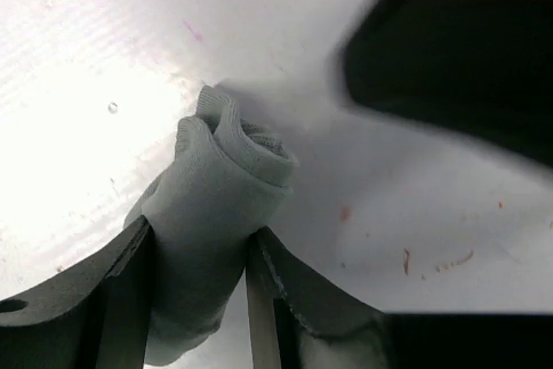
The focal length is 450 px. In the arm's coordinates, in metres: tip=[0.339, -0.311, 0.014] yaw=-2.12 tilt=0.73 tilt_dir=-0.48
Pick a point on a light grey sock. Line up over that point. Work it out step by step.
Light grey sock: pixel (222, 189)
Where the gripper would land: (201, 225)
Offset right in the picture ≈ 0.009 m
Offset up in the picture ≈ 0.018 m
Picture right, in the arm's axes = (cos(yaw), sin(yaw)) = (cos(-2.12), sin(-2.12)) = (-0.522, -0.853)
Picture up, in the arm's axes = (-sin(yaw), cos(yaw)) = (0.853, -0.522)
Move = offset right · picture right + offset up · picture up = 0.009 · (-0.522, -0.853) + 0.018 · (0.853, -0.522) = (0.011, -0.017) m
Goal = tip + move = (0.339, -0.311) + (0.011, -0.017) = (0.350, -0.328) m
Length of the move = √(0.011² + (-0.017)²) = 0.02025 m
Lined up to begin with (within 0.02 m)? 0.02025 ≥ 0.02, so no
